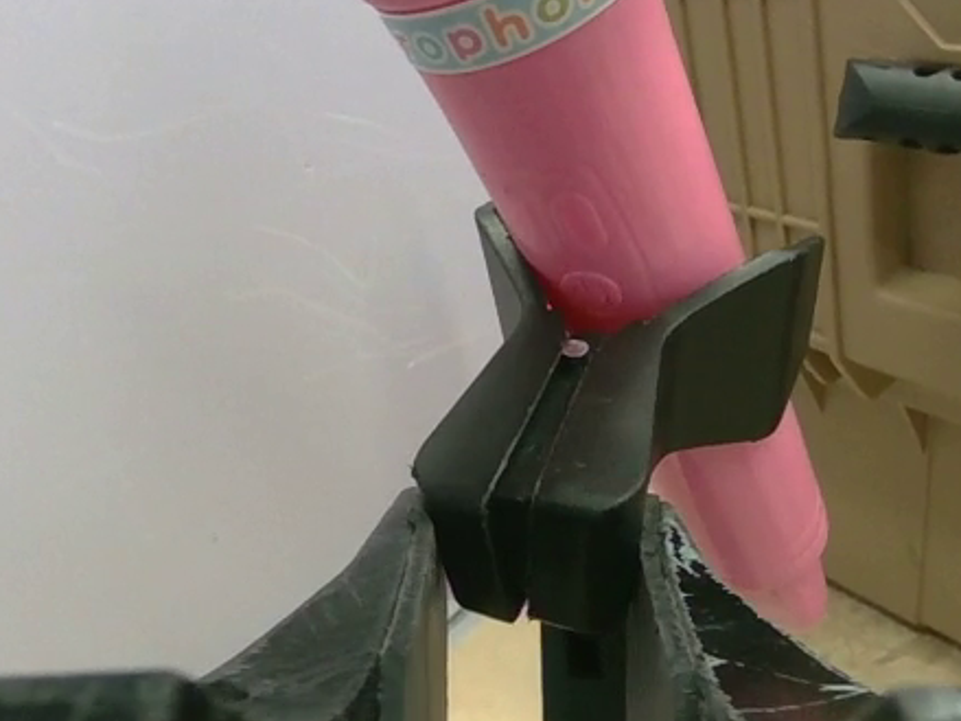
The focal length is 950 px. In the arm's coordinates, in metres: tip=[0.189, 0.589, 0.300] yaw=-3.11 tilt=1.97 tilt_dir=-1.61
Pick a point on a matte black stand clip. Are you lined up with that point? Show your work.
Matte black stand clip: pixel (631, 380)
Where the gripper would land, going straight down: (535, 571)
Offset right in the image ≈ 0.018 m
Offset up in the image ≈ -0.002 m
Image right, in the arm's axes = (cos(yaw), sin(yaw)) = (cos(-3.11), sin(-3.11)) = (-1.000, -0.032)
Image up, in the arm's axes = (-sin(yaw), cos(yaw)) = (0.032, -1.000)
Move = offset right × image right + offset up × image up = 0.018 × (-1.000, -0.032) + (-0.002) × (0.032, -1.000) = (-0.018, 0.001) m
New position = tip + move = (0.189, 0.589) + (-0.018, 0.001) = (0.171, 0.590) m
Distance to move = √((-0.018)² + 0.001²) = 0.018 m
Lined up (within 0.02 m)? 0.018 < 0.02, so yes
